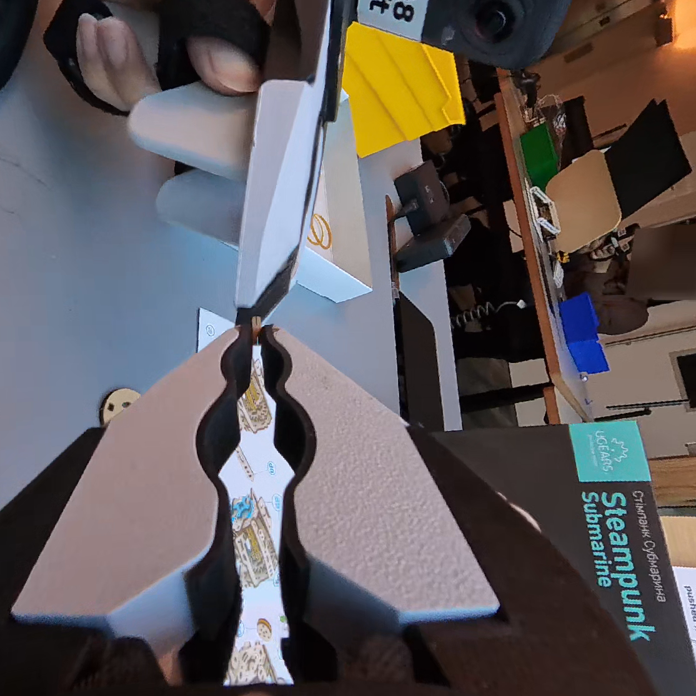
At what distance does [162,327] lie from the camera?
0.243 m

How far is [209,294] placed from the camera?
11.09 inches

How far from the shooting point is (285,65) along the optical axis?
14.6 cm

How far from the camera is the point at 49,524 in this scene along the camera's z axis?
6.8 cm

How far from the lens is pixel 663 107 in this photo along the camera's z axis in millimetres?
1865

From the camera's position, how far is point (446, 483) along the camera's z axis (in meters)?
0.086

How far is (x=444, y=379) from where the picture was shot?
0.625 m

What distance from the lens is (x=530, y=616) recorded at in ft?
0.219

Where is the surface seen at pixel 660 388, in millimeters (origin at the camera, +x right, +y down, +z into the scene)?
(2380, 356, 4430)

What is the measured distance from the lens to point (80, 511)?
0.233ft
